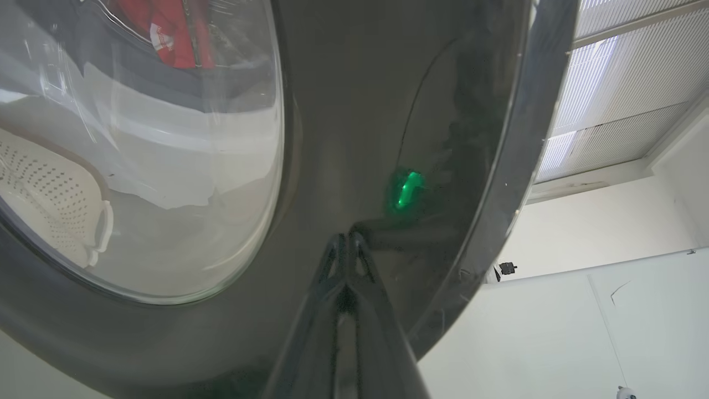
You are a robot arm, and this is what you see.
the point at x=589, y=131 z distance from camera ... 168.0 centimeters.
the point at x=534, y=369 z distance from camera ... 102.4 centimeters.
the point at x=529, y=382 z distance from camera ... 101.5 centimeters.
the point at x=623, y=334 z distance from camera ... 94.8 centimeters.
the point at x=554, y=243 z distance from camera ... 176.9 centimeters.
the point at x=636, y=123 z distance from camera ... 160.4 centimeters.
